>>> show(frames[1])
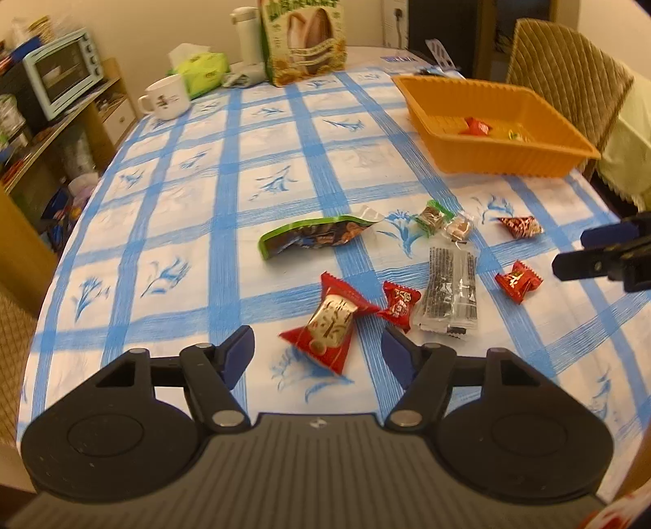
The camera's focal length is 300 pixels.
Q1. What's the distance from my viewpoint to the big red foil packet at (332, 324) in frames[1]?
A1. 204 mm

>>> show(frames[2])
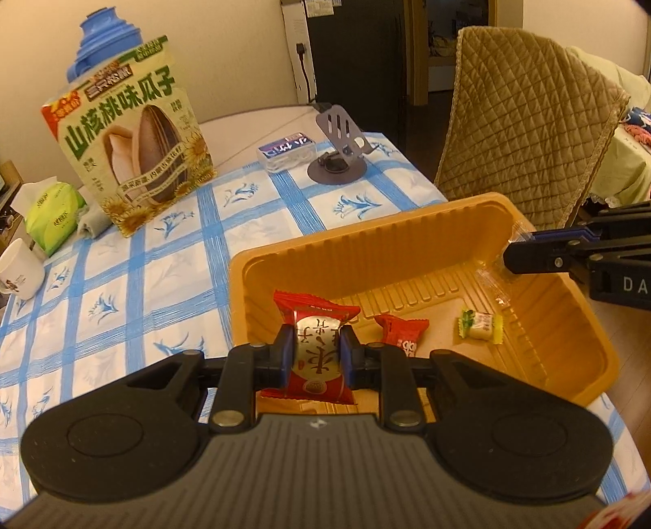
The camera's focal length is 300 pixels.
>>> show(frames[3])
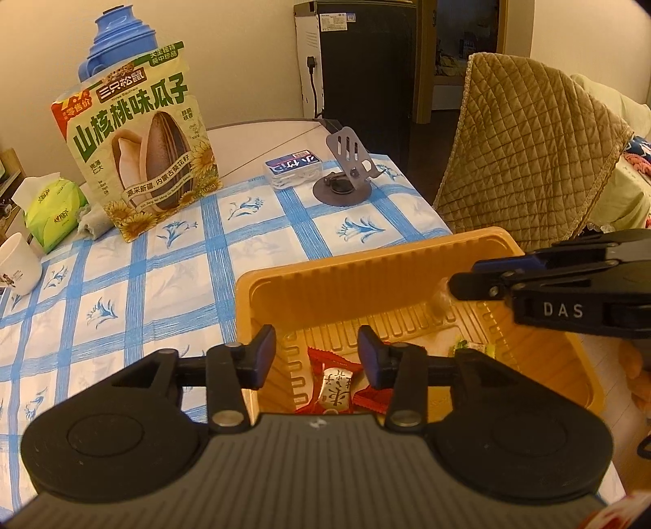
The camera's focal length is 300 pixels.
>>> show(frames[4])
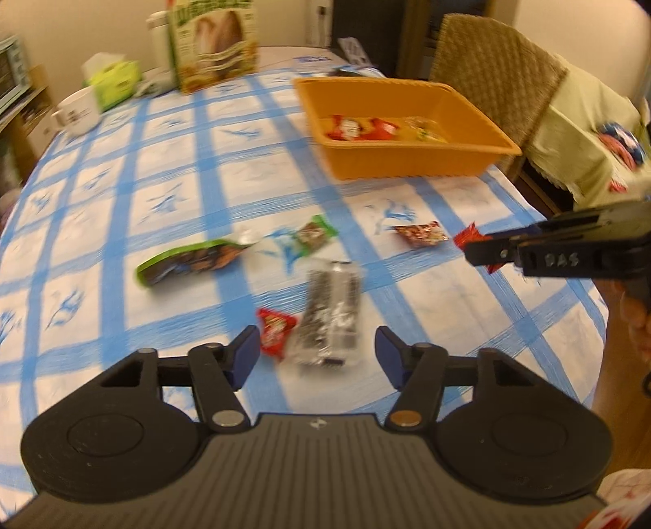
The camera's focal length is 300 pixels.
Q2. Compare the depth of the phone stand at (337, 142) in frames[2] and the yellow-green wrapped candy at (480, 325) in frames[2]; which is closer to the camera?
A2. The yellow-green wrapped candy

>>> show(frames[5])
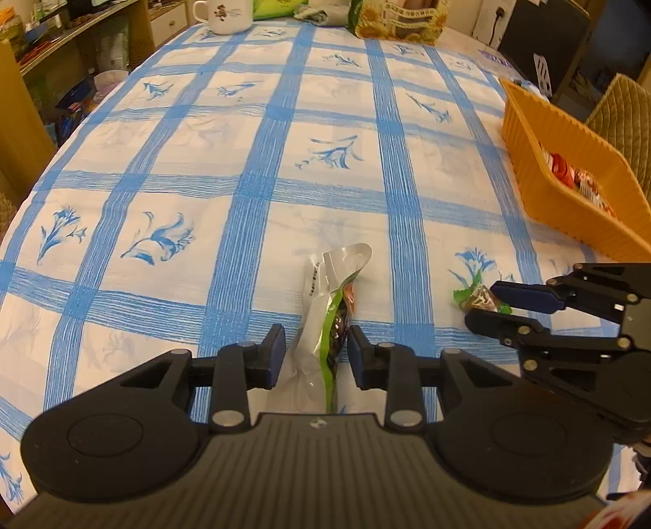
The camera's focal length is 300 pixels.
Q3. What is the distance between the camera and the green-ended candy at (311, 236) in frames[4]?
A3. 275 mm

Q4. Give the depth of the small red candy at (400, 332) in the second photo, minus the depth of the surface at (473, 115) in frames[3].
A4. -402 mm

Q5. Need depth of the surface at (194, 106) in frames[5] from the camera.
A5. 290 mm

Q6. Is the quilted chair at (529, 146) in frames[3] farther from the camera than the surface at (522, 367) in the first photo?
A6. Yep

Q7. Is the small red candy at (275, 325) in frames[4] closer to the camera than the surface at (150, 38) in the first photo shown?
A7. Yep

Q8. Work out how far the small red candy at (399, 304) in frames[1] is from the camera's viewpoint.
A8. 215 mm

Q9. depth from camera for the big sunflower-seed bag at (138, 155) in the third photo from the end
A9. 351 mm

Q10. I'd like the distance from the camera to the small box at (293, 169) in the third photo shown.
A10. 448 mm

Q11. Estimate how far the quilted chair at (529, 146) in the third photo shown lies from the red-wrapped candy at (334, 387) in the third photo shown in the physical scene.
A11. 653 mm

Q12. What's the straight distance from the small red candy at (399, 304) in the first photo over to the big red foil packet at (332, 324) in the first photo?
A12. 52 mm

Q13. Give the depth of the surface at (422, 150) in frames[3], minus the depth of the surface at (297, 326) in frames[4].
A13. 1891 mm

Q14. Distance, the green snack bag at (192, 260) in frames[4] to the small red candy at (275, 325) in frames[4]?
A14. 93 mm

